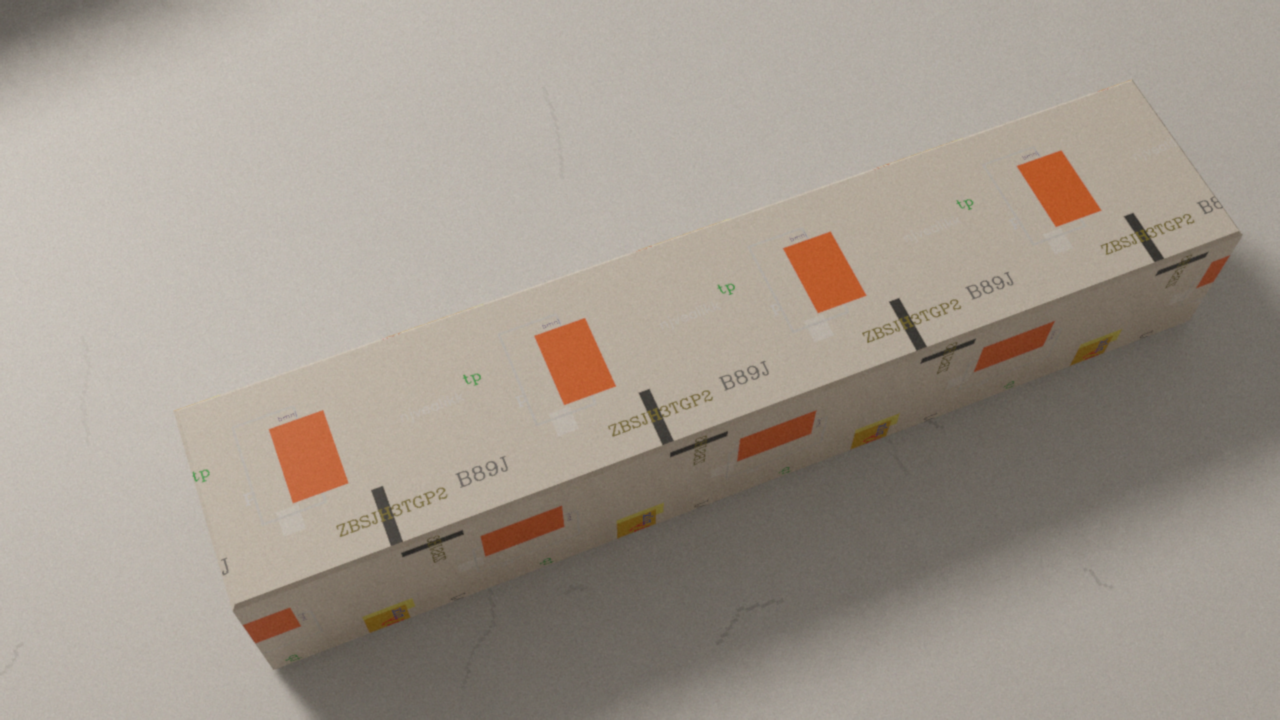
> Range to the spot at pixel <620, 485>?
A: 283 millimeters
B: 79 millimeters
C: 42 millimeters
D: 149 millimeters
A: 283 millimeters
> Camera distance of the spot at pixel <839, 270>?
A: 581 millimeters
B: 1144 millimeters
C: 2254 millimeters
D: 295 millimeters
D: 295 millimeters
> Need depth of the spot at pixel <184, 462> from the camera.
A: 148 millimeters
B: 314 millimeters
B: 314 millimeters
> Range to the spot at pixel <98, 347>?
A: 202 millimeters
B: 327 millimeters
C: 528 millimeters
B: 327 millimeters
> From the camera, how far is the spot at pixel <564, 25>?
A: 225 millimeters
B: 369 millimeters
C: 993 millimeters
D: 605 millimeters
B: 369 millimeters
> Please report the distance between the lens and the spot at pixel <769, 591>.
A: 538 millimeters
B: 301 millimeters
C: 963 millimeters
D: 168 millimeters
B: 301 millimeters
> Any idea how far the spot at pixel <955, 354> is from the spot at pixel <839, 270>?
27 millimeters
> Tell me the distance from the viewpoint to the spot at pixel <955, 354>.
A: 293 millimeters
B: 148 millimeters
A: 293 millimeters
